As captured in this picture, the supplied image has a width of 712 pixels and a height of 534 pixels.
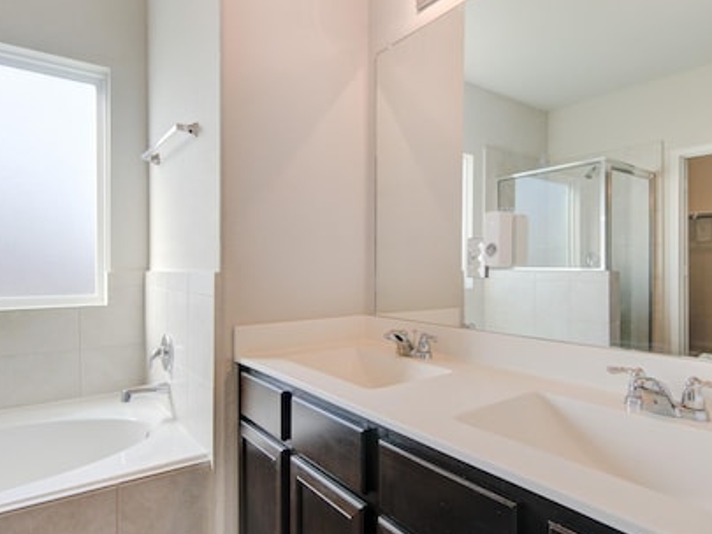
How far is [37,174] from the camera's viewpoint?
222cm

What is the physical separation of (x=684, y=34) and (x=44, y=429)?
259 centimetres

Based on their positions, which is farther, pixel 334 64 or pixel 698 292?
pixel 334 64

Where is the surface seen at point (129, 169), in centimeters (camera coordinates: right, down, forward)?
(-116, -50, 236)

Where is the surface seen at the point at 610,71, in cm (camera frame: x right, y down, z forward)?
(66, -51, 111)

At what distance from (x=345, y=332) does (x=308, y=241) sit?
1.34 ft

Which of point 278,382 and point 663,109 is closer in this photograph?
point 663,109

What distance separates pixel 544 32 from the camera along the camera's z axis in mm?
1295

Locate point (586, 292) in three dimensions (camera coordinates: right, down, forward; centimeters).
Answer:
(63, 7, 116)

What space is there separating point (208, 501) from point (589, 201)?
1.59 m

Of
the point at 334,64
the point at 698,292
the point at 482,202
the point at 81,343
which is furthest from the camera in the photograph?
the point at 81,343

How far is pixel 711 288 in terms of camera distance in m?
0.92

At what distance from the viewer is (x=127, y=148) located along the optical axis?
2.36 metres

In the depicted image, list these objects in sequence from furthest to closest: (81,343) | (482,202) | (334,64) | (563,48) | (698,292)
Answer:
(81,343) > (334,64) > (482,202) > (563,48) > (698,292)

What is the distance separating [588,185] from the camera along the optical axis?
1.15 metres

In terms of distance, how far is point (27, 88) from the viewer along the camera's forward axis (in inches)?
87.1

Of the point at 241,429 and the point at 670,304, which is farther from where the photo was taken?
the point at 241,429

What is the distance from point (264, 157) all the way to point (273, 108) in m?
0.19

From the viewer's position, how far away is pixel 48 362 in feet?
6.99

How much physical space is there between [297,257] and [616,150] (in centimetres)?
112

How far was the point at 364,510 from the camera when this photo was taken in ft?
3.20

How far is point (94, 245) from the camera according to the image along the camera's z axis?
2.35 meters

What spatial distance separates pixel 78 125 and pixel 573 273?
242cm
